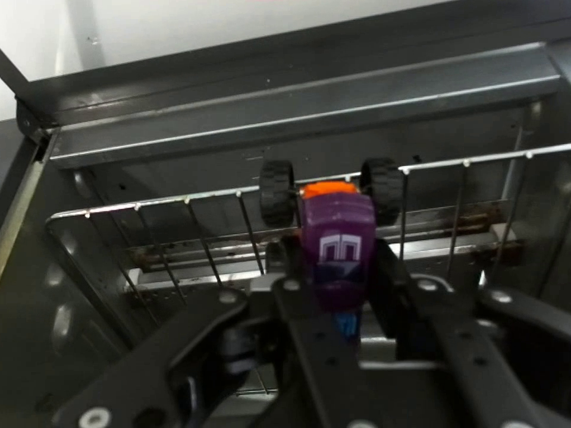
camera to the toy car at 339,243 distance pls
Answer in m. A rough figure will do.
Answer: about 0.14 metres
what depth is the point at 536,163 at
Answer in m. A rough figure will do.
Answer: about 0.21 metres
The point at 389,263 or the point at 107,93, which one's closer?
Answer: the point at 389,263
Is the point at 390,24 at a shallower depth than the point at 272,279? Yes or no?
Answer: no
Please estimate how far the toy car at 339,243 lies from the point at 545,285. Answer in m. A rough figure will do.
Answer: about 0.15 metres
